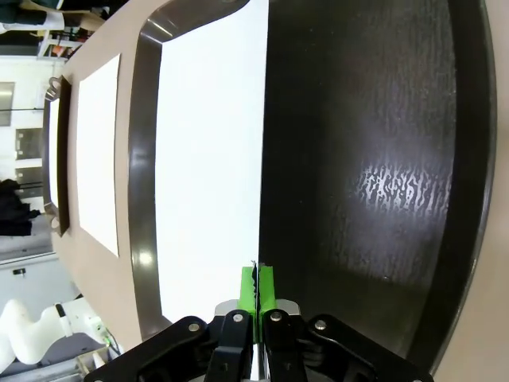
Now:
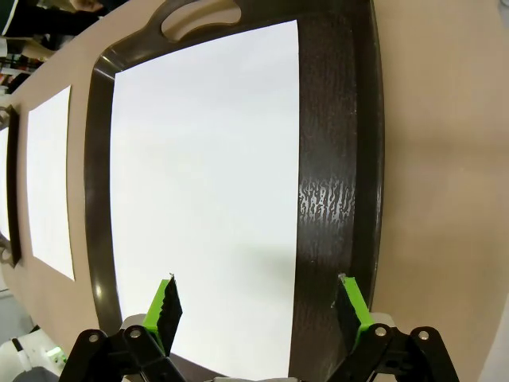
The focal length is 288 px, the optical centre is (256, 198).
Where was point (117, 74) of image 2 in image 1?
[167, 42]
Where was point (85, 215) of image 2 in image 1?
[128, 192]
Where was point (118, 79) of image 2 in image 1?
[166, 46]
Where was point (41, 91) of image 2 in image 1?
[91, 61]
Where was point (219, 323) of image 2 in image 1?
hidden
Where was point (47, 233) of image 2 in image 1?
[94, 206]
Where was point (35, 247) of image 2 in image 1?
[81, 219]
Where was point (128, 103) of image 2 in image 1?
[178, 70]
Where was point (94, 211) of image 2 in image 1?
[138, 188]
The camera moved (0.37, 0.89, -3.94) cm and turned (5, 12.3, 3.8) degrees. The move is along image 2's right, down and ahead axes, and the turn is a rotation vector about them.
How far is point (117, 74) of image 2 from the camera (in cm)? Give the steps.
Match in image 1: (167, 42)
Lens distortion: too large to triangulate
Estimated depth: about 26.9 cm
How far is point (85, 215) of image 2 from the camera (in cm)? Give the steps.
Match in image 1: (128, 192)
Lens distortion: too large to triangulate
Estimated depth: about 27.6 cm
